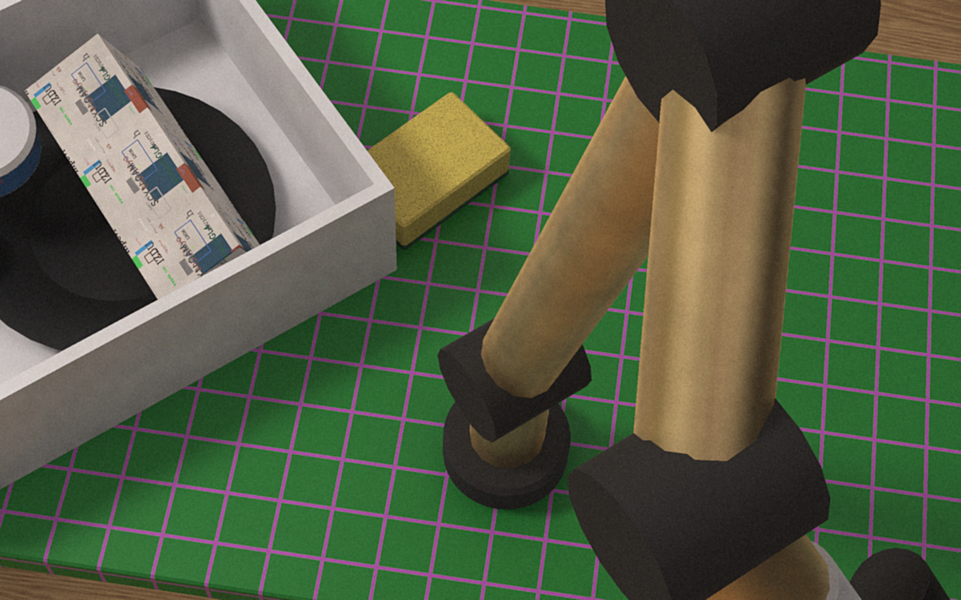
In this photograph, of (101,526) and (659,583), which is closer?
(659,583)

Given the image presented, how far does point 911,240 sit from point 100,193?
62.5cm

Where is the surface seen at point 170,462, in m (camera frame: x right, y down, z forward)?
(-0.225, 0.118, 1.236)

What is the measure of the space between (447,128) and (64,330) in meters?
0.331

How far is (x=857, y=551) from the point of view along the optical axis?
1.220m

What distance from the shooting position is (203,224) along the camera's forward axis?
3.957ft

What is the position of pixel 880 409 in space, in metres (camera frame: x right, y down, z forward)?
(0.299, 0.082, 1.273)

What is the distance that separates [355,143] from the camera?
1.227 m

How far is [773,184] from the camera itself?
24.68 inches

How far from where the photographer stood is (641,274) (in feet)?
4.335

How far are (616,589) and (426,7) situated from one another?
0.528m

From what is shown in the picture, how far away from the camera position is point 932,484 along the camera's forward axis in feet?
4.087

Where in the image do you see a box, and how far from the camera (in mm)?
[140,167], 1229 mm

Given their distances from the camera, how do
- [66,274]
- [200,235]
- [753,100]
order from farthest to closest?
[66,274], [200,235], [753,100]

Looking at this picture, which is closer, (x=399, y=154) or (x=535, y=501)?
(x=535, y=501)

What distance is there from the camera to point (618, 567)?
67.1cm

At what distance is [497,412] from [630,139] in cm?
39.7

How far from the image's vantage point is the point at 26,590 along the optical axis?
6.952 ft
